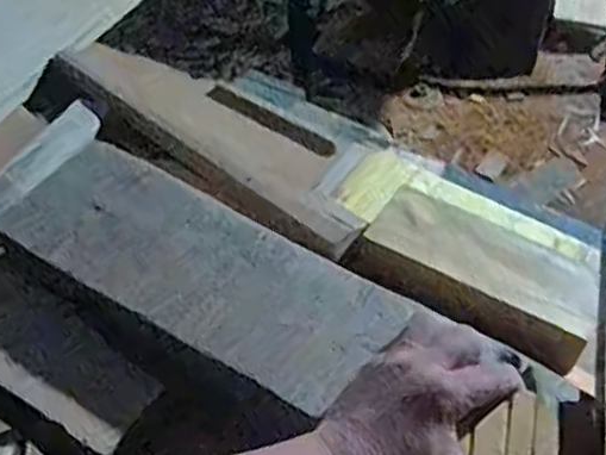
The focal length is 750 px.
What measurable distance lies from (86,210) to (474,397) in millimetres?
327

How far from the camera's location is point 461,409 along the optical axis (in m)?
0.408

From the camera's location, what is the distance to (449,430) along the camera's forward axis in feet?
1.318

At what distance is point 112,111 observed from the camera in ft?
2.453

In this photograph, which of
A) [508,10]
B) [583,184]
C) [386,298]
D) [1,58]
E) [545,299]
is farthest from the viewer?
[508,10]

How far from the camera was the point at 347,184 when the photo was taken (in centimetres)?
66.9

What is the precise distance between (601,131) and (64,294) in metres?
1.543

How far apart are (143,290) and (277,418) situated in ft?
0.451

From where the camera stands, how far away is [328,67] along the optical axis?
79.83 inches

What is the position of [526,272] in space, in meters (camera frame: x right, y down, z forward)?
(0.169, 0.034, 0.565)

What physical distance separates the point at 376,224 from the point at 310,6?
1.488 metres

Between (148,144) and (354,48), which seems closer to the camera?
(148,144)

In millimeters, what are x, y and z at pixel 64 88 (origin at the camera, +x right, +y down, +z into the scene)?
(-247, -144, 781)

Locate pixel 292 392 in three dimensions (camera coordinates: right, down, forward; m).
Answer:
(-0.007, 0.104, 0.473)

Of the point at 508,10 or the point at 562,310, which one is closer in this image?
the point at 562,310

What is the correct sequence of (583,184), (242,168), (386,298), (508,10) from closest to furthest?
1. (386,298)
2. (242,168)
3. (583,184)
4. (508,10)

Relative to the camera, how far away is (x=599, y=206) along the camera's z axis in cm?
163.3

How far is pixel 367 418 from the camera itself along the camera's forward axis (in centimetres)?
40.9

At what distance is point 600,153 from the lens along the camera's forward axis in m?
1.735

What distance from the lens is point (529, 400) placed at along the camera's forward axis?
441mm

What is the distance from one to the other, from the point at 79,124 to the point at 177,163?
13.5cm

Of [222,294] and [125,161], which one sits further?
[125,161]

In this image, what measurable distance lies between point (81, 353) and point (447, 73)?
1.654 m
